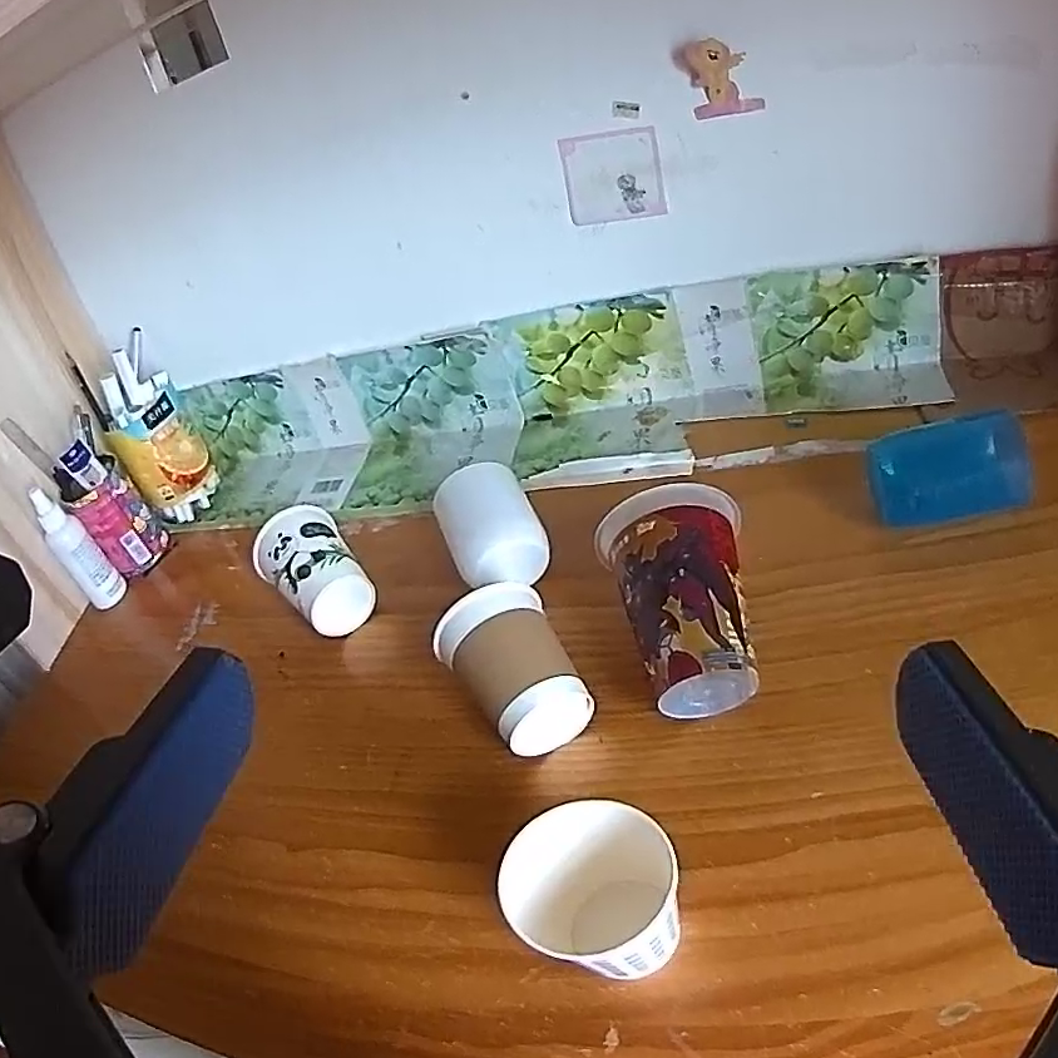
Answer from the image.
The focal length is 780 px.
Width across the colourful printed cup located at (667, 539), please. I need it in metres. roughly 0.065 metres
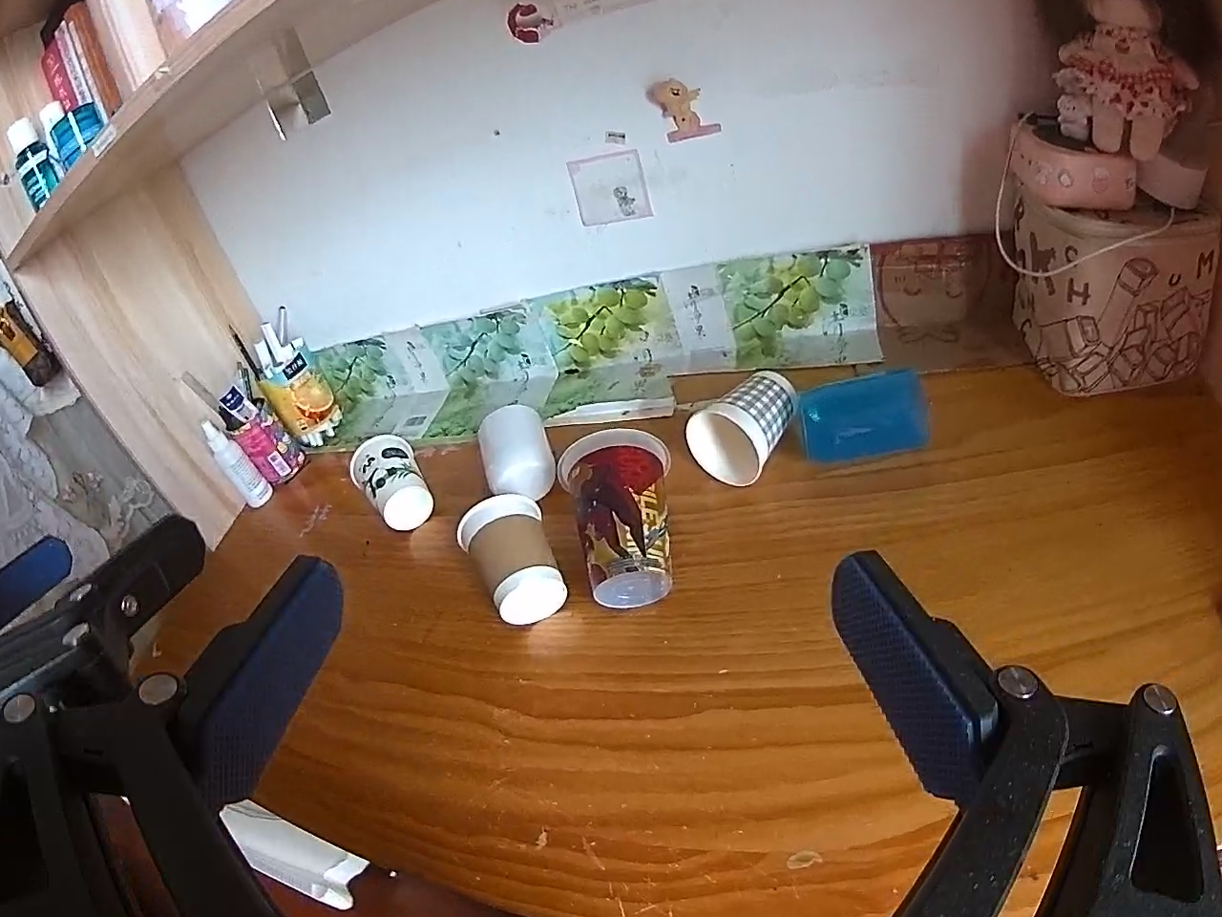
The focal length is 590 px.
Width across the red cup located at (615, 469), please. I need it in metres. roughly 0.066 metres
